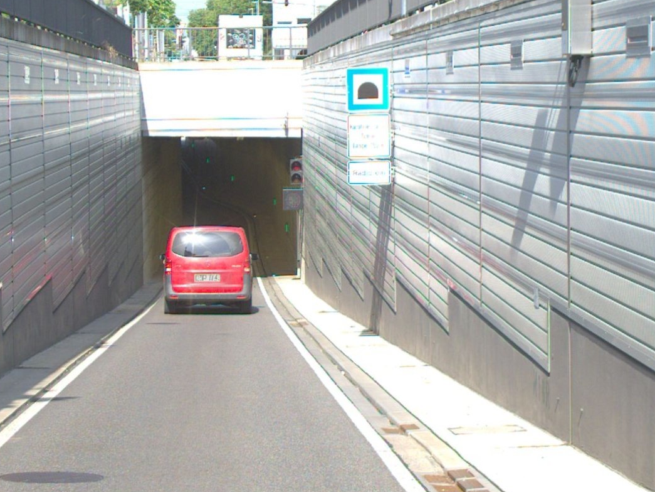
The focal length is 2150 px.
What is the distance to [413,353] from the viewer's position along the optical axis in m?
27.7

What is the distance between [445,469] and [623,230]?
6.93ft

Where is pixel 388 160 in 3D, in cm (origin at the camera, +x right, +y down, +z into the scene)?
(84, -118, 2974)

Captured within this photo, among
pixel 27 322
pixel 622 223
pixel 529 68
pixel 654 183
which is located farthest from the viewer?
pixel 27 322

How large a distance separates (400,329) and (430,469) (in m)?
18.5

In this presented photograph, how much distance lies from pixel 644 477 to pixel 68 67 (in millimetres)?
19105

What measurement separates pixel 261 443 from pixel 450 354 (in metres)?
9.31

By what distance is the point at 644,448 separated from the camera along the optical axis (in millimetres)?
13197

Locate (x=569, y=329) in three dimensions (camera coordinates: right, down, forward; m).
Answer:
(1.80, 0.62, 16.09)

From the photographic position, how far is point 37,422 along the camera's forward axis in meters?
18.0

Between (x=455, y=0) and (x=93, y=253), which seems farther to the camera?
(x=93, y=253)

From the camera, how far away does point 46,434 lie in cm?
1683

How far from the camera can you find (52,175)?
90.9ft

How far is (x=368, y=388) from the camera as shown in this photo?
21994 mm

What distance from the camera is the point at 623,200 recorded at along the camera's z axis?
13717 millimetres

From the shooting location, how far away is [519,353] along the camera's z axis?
62.2 ft

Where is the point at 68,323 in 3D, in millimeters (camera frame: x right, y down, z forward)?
(-3644, 1080, 30024)

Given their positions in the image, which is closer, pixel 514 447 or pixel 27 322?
pixel 514 447

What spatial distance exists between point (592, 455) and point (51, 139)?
47.8 feet

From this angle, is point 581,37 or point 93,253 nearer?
point 581,37

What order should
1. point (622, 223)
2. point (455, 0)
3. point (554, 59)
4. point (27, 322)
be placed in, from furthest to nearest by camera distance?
point (455, 0), point (27, 322), point (554, 59), point (622, 223)

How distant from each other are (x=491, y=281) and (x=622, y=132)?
7325 millimetres

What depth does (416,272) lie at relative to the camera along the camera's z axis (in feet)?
97.9
